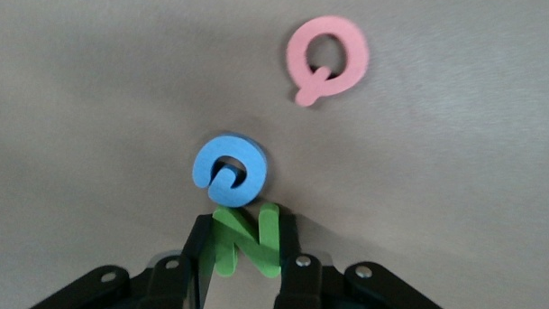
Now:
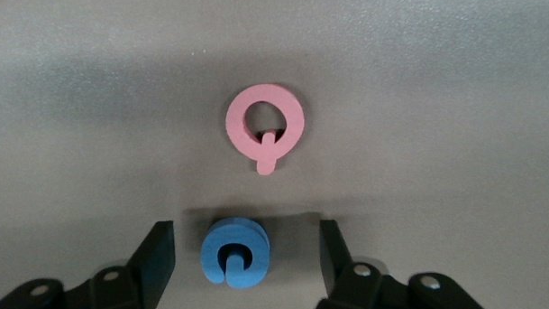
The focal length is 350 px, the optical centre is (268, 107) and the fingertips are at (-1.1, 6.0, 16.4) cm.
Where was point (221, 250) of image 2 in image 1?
[220, 159]
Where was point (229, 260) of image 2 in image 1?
[221, 172]
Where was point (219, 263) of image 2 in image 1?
[211, 170]
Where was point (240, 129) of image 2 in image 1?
[300, 51]
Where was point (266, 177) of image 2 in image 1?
[300, 108]
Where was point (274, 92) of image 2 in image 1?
[351, 31]
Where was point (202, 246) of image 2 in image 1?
[204, 146]
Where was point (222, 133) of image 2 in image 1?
[281, 47]
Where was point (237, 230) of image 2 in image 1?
[243, 147]
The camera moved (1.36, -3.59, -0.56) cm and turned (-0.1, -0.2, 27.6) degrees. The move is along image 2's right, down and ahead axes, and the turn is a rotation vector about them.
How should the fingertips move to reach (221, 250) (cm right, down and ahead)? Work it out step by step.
Same point in image 1: (220, 159)
Lens distortion: small
Corrected for the turn = (220, 159) rotated by (0.1, 0.2, -27.6) degrees = (251, 174)
Disparity in y = 174 - 250 = -76 px
Pixels from centre = 174 - 107 = 67 px
Depth = (focal length * move down - pixels from centre * move ahead) / disparity = (350 * (-3.59) - 67 * (-0.56)) / (-76) = (-1256.5 - (-37.52)) / (-76) = -1218.98 / (-76) = 16.0 cm
Right of the camera = (x - centre x) * depth / focal length = (221 - 268) * 16.0 / 350 = -2.1 cm
Down from the camera = (y - centre y) * depth / focal length = (250 - 107) * 16.0 / 350 = 6.5 cm
From the fingertips = (right, down, depth) - fingertips = (-2.1, 6.5, 16.0) - (-1.1, 6.0, 16.4) = (-1.0, 0.5, -0.4) cm
Between the fingers? yes
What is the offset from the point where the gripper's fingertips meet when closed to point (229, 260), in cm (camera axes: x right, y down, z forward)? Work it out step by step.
Same point in image 1: (221, 172)
Lens distortion: small
Corrected for the turn = (221, 172) rotated by (0.1, 0.2, -27.6) degrees = (258, 185)
Disparity in y = 185 - 260 = -75 px
Pixels from centre = 185 - 107 = 78 px
Depth = (focal length * move down - pixels from centre * move ahead) / disparity = (350 * (-3.59) - 78 * (-0.56)) / (-75) = (-1256.5 - (-43.68)) / (-75) = -1212.82 / (-75) = 16.2 cm
Right of the camera = (x - centre x) * depth / focal length = (229 - 268) * 16.2 / 350 = -1.8 cm
Down from the camera = (y - centre y) * depth / focal length = (260 - 107) * 16.2 / 350 = 7.1 cm
From the fingertips = (right, down, depth) - fingertips = (-1.8, 7.1, 16.2) - (-1.1, 6.0, 16.4) = (-0.7, 1.1, -0.2) cm
Between the fingers? maybe
